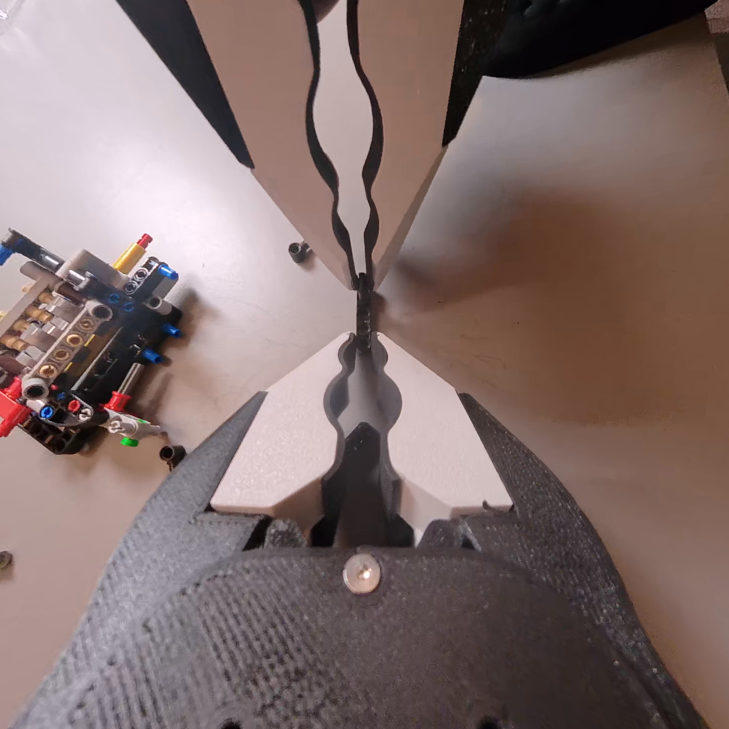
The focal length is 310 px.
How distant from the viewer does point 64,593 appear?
0.140 meters

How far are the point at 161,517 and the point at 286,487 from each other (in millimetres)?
25

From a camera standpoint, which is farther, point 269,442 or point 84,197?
point 84,197

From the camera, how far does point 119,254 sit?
0.183 m

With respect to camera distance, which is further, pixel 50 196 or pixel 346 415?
pixel 50 196

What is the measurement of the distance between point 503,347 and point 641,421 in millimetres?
67

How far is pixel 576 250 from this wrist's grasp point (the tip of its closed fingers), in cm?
11.9

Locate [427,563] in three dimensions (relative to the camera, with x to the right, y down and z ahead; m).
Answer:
(0.011, 0.034, 0.052)

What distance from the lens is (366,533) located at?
0.447 feet

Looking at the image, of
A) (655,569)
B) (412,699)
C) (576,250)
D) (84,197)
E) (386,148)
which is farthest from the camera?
(84,197)

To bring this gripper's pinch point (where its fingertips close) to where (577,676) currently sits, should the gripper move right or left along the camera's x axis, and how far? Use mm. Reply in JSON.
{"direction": "right", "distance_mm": 28}

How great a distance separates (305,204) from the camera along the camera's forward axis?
10.4 cm

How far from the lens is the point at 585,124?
0.579ft

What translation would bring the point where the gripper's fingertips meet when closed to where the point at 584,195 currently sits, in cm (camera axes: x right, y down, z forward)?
(12.0, -7.7, 1.3)

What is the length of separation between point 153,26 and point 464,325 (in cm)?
14.3

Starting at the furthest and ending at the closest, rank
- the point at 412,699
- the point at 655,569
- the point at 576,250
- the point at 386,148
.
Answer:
the point at 576,250
the point at 655,569
the point at 386,148
the point at 412,699

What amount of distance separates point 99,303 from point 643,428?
0.246 meters

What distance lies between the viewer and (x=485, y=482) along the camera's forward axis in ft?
0.227

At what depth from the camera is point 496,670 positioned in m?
0.041

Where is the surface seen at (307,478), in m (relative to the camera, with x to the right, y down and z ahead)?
(-0.013, 0.026, 0.069)

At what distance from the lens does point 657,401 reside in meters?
0.139

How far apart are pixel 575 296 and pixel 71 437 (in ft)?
0.839

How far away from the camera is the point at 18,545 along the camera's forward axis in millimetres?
147

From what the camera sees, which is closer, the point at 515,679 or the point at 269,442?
the point at 515,679

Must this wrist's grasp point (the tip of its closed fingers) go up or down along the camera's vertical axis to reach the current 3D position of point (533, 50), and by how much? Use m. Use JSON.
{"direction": "up", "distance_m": 0.171}

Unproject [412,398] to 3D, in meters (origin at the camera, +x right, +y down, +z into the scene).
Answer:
(0.015, 0.011, 0.094)

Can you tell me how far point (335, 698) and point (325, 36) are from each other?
32.0 cm
